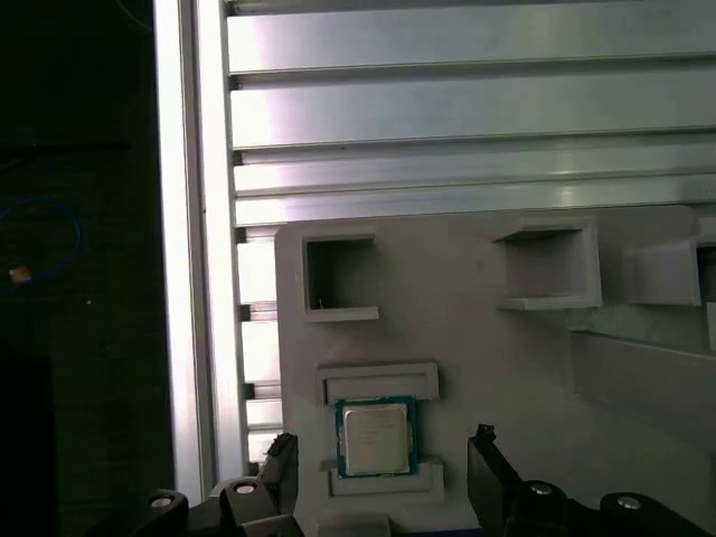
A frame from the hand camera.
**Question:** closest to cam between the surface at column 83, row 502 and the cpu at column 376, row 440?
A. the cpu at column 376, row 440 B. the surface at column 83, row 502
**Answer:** A

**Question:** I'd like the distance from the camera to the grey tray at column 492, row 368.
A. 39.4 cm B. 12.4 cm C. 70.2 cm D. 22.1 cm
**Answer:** D

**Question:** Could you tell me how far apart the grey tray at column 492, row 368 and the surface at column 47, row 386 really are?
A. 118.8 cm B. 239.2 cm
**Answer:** A

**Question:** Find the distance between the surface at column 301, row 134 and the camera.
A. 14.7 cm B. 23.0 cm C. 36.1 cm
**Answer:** B

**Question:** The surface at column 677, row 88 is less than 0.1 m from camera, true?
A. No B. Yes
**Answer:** A

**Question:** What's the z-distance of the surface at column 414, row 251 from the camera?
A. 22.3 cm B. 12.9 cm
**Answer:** A

